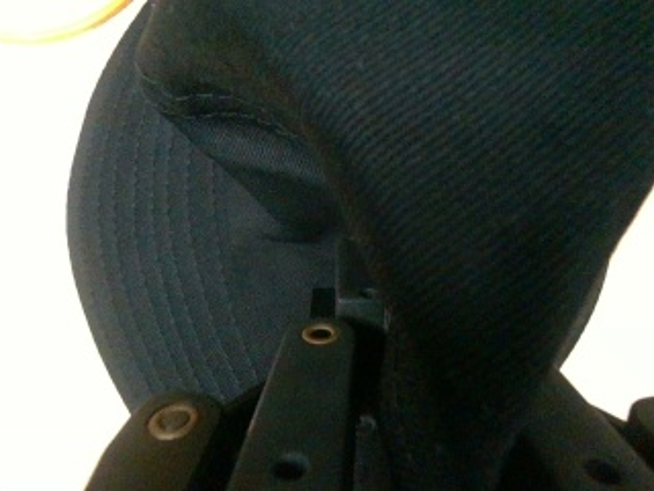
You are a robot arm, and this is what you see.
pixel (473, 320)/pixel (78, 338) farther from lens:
pixel (78, 338)
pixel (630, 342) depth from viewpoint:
24.8 cm
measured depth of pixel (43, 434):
23.8 cm
